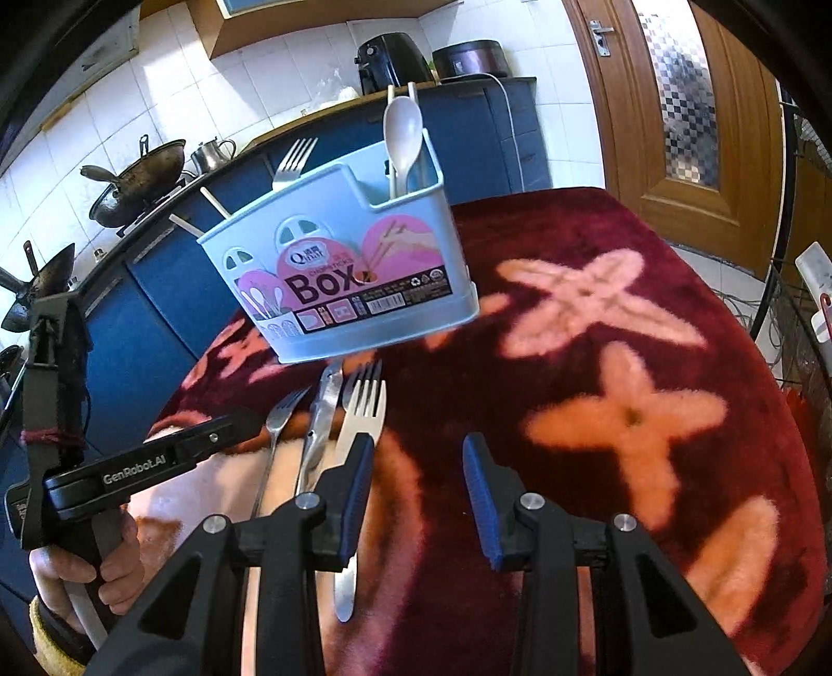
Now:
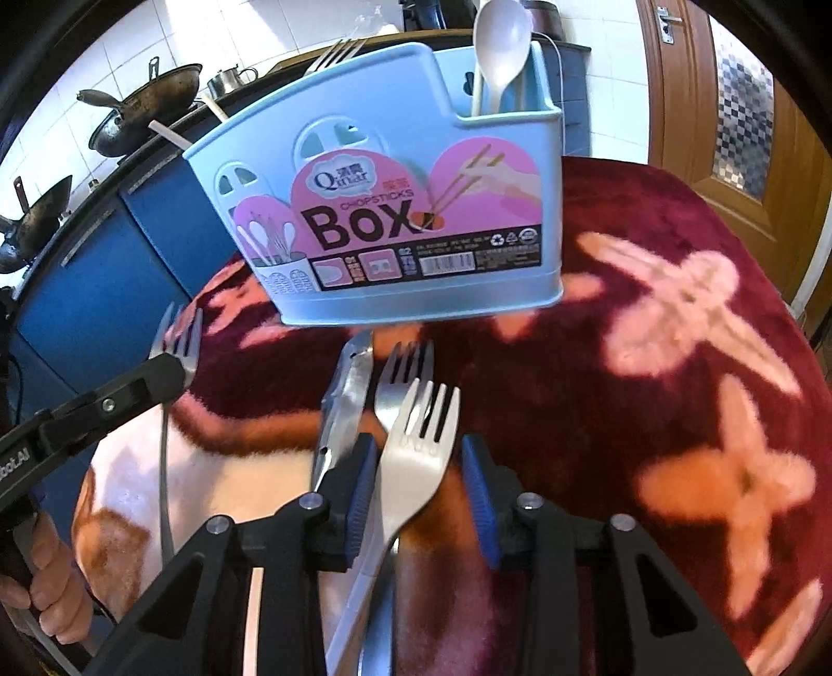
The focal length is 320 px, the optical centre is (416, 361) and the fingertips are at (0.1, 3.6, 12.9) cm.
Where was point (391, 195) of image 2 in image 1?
[340, 263]
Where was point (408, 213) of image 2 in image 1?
[352, 273]
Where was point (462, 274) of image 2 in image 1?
[397, 309]
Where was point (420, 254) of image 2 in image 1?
[366, 299]
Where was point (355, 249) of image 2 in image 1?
[323, 301]
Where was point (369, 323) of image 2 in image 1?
[340, 354]
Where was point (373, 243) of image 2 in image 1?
[334, 296]
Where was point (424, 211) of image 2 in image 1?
[362, 271]
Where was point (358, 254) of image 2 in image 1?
[326, 304]
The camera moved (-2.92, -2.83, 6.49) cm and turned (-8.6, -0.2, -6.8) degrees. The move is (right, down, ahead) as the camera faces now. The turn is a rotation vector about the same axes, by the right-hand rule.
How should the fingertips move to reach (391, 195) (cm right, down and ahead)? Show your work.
In image 1: (340, 263)
Lens distortion: significant, but it mostly cancels in the depth
With the camera's turn undone = (340, 263) rotated by (8.6, 0.2, 6.8) degrees = (352, 199)
Disparity in x = 352 − 391 = -39 px
Pixels from centre = 352 − 416 = -64 px
Depth = (focal length × move right − pixels from centre × move ahead) / disparity = (320 × (-2.92) − (-64) × 6.49) / (-39) = (-934.4 − (-415.36)) / (-39) = -519.04 / (-39) = 13.3 cm
Right of the camera ≈ -1.2 cm
Down from the camera ≈ -7.6 cm
Offset = (right, down, depth) − fingertips = (-1.2, -7.6, 13.3) − (0.1, 3.6, 12.9) = (-1.3, -11.2, 0.4) cm
Is that point where the fingertips would close? no
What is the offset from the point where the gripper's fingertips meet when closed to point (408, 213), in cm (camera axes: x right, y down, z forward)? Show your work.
In image 1: (352, 273)
Lens distortion: small
With the camera's turn undone = (352, 273) rotated by (8.6, 0.2, 6.8) degrees = (364, 211)
Disparity in x = 364 − 408 = -44 px
Pixels from centre = 364 − 416 = -52 px
Depth = (focal length × move right − pixels from centre × move ahead) / disparity = (320 × (-2.92) − (-52) × 6.49) / (-44) = (-934.4 − (-337.48)) / (-44) = -596.92 / (-44) = 13.6 cm
Right of the camera ≈ -0.4 cm
Down from the camera ≈ -6.8 cm
Offset = (right, down, depth) − fingertips = (-0.4, -6.8, 13.6) − (0.1, 3.6, 12.9) = (-0.5, -10.4, 0.7) cm
Is that point where the fingertips would close? no
